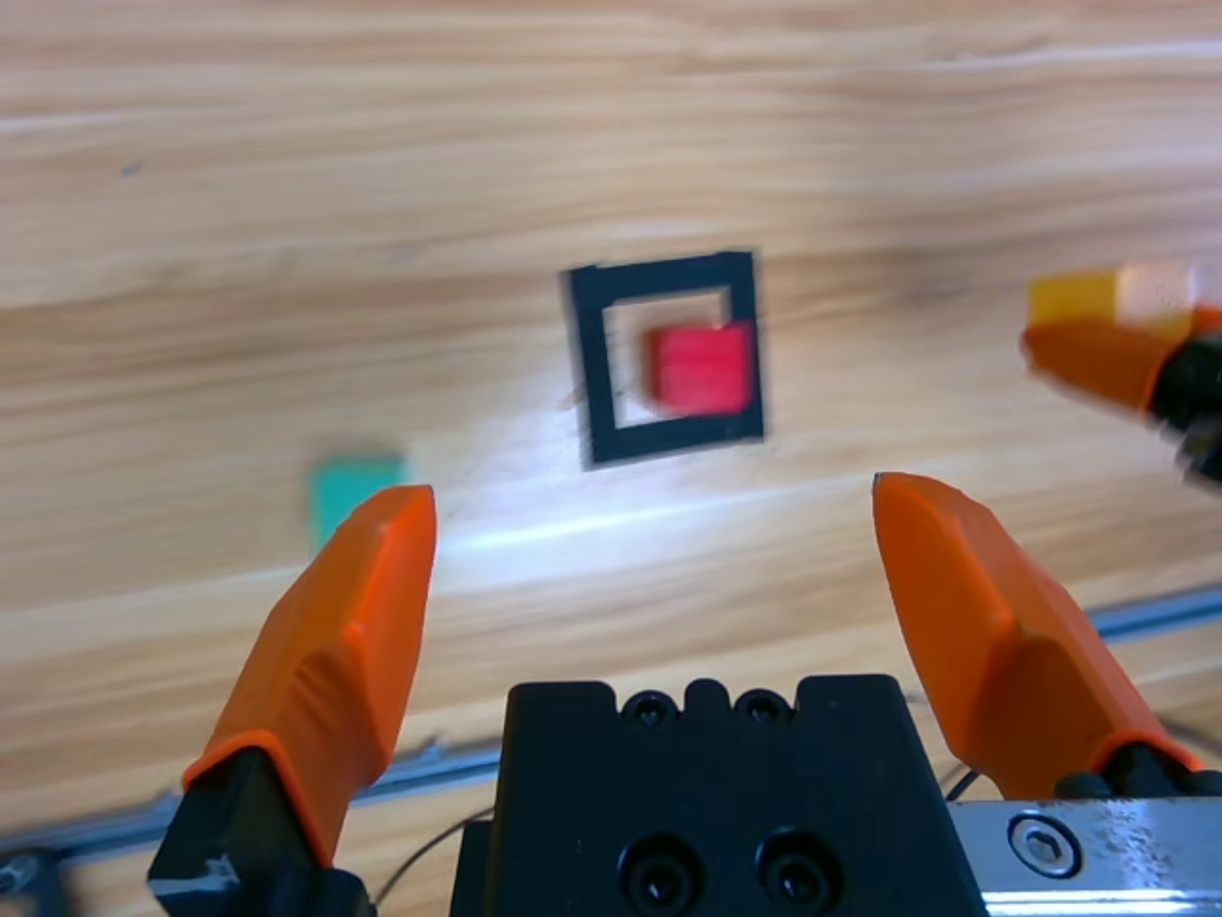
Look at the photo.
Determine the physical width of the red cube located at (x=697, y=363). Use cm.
4.7
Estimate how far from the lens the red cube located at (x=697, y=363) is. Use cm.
35.4
